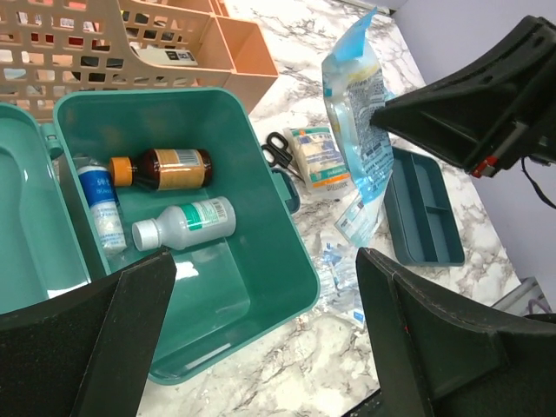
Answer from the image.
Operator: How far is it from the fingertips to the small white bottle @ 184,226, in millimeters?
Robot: 203 millimeters
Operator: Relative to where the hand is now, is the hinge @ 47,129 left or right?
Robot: left
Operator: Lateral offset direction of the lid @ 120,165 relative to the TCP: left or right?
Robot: left
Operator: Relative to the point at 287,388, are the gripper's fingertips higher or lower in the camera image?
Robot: higher
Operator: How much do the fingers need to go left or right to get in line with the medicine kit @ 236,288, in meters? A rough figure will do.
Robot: 0.04 meters to the left
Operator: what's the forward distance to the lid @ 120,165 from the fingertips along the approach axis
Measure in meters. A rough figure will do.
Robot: 0.16 meters
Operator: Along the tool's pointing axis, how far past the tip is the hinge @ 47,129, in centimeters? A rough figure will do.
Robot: 10 centimeters
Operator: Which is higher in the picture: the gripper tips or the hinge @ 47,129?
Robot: the hinge @ 47,129
